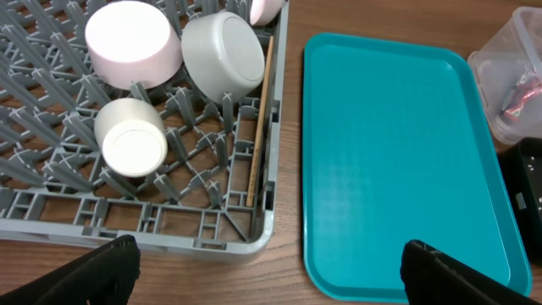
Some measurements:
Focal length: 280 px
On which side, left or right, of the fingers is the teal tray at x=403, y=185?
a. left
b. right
b
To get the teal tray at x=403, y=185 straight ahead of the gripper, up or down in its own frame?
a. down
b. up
a
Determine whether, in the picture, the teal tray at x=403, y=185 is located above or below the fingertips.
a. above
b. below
a
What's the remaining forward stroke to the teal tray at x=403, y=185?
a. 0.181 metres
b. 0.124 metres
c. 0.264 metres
c
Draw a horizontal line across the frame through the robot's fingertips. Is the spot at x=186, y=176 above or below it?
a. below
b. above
b
